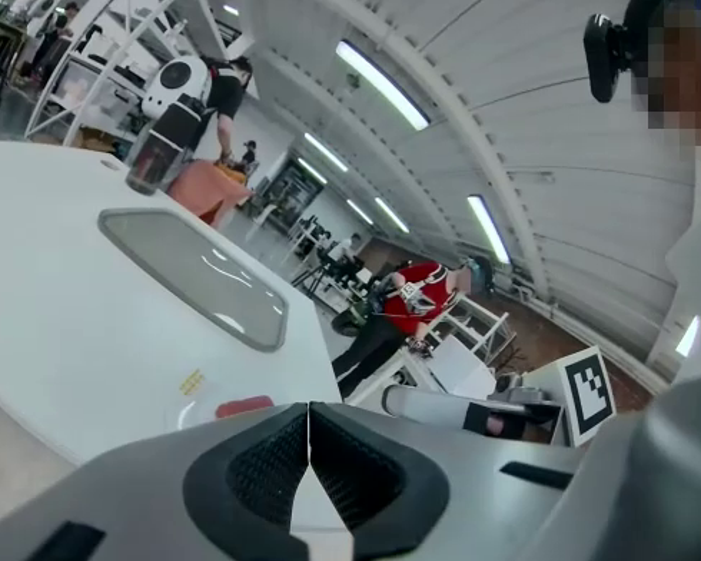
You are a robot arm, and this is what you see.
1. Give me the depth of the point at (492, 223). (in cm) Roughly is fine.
255
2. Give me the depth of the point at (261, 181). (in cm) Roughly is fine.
469
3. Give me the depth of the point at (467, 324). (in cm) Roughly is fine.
363
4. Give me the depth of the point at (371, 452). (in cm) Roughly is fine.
7
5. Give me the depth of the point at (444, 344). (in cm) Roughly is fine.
131
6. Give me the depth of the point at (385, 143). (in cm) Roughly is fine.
344
